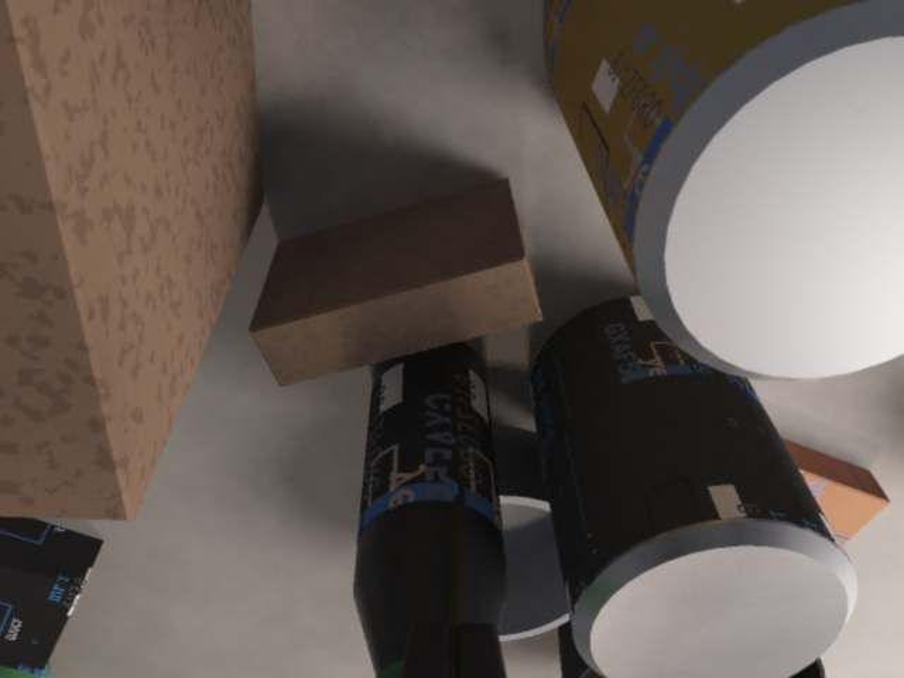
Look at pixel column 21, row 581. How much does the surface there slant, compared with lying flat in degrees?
1°
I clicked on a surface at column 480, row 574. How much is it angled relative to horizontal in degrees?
73°
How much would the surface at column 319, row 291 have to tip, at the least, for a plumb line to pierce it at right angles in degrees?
90°
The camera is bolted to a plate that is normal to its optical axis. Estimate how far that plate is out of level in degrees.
35°
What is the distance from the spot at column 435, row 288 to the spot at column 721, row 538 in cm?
9.4 centimetres
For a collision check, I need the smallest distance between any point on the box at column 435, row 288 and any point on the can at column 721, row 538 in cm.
3.5 centimetres
